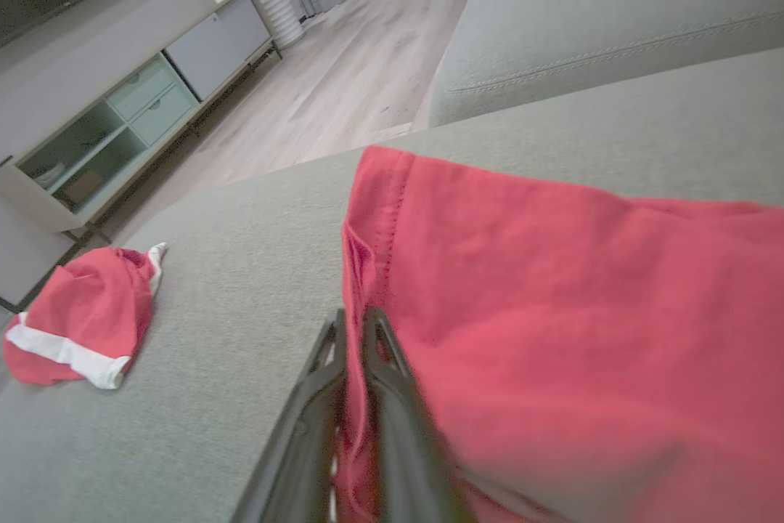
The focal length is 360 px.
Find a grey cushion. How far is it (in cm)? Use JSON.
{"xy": [533, 51], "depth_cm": 38.0}
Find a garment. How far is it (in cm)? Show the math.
Location: (72, 340)
Endpoints: (64, 379), (97, 248)
Size in the image = √((97 - 64)² + (379 - 248)²) = 135 px
Actual size ≈ 11.9 cm
Depth = focal length × actual size / size in the image = 360 × 11.9 / 135 = 31.7 cm
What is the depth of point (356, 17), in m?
2.451
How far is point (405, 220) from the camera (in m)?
0.126
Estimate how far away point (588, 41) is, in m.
0.351
